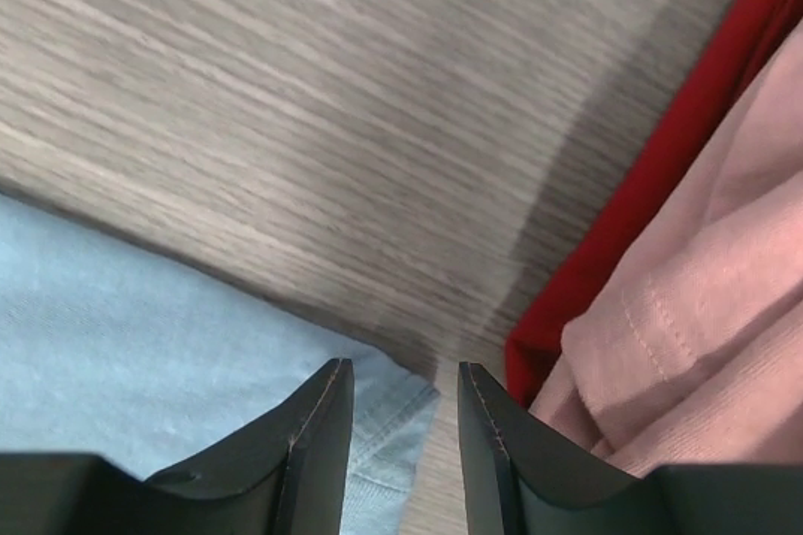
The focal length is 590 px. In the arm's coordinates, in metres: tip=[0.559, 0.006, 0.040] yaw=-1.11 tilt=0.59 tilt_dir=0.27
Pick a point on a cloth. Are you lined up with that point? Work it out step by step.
Cloth: at (80, 339)
Spot straight below the gripper: (395, 346)
Gap right in the picture ≈ -0.084 m
Gap up in the picture ≈ 0.006 m
Picture right, in the arm's axes = (cos(yaw), sin(yaw)) = (cos(-1.11), sin(-1.11)) = (0.445, -0.896)
Picture up, in the arm's axes = (-sin(yaw), cos(yaw)) = (0.896, 0.445)
Move = gap right · picture right + gap up · picture up = -0.084 · (0.445, -0.896) + 0.006 · (0.896, 0.445) = (-0.032, 0.078) m
Target = tip + move = (0.559, 0.006) + (-0.032, 0.078) = (0.527, 0.084) m
Length of the move = √((-0.032)² + 0.078²) = 0.084 m
Lined up (within 0.02 m)? 0.084 ≥ 0.02, so no
